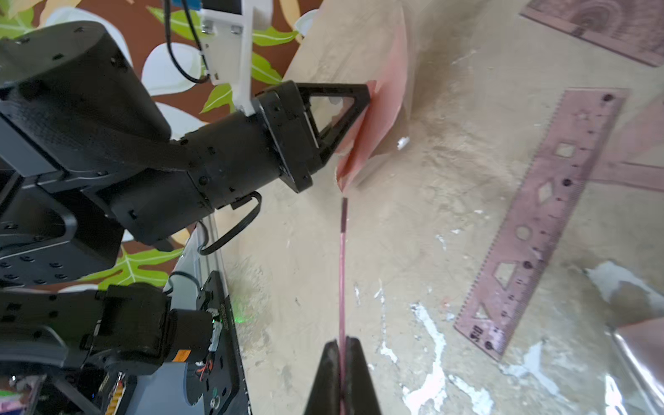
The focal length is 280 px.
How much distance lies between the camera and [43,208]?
181mm

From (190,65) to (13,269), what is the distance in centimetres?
43.4

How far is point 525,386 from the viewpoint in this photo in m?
0.152

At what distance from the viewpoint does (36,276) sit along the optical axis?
7.19 inches

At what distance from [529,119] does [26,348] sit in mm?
471

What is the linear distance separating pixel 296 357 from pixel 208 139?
0.214 meters

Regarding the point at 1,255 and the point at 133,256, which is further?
the point at 133,256

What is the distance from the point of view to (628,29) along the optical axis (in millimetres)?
158

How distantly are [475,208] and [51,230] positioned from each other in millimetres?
274

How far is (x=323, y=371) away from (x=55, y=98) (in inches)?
6.03

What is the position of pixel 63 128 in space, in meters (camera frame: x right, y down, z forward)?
(-0.123, -0.034, 0.130)

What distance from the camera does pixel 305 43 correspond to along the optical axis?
1.639 feet

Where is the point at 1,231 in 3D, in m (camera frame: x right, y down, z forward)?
(-0.189, 0.012, 0.166)

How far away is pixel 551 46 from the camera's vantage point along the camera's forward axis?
187mm

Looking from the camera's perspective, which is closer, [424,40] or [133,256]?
[424,40]

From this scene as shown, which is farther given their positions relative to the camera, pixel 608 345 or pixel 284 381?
pixel 284 381

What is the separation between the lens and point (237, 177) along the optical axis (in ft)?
0.650

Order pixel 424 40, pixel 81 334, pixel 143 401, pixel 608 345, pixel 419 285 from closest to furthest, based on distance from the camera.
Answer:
pixel 608 345 < pixel 419 285 < pixel 424 40 < pixel 81 334 < pixel 143 401

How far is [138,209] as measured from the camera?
0.179m

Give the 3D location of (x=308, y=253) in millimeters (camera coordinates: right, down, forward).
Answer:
(-26, 48, 324)

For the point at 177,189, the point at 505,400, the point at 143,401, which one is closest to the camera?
the point at 505,400

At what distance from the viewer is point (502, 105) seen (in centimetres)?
20.2

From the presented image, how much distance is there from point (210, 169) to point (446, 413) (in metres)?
0.208
